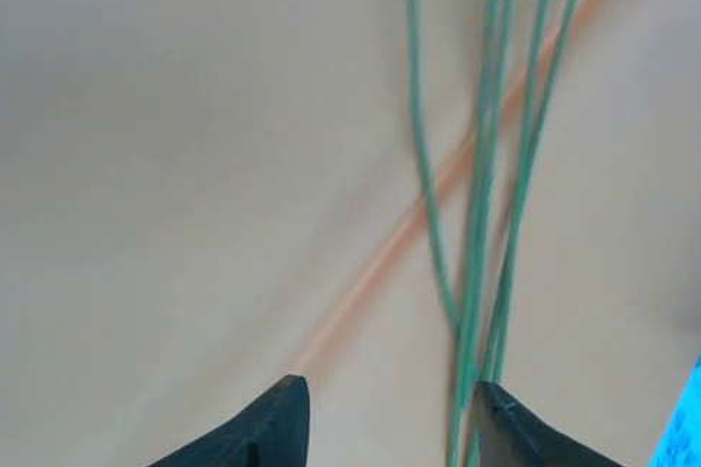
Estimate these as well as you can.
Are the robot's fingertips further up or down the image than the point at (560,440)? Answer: up
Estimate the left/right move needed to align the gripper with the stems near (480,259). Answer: right: 5.1 centimeters
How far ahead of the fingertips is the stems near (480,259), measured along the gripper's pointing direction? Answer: about 16.0 centimeters
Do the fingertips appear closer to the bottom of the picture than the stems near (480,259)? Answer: yes
